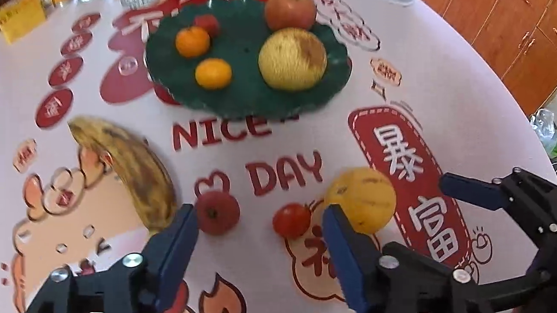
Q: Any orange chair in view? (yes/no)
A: No
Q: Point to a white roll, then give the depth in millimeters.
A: Not in the image
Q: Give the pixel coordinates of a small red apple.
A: [217, 212]
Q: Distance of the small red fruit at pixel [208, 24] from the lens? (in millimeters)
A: 300
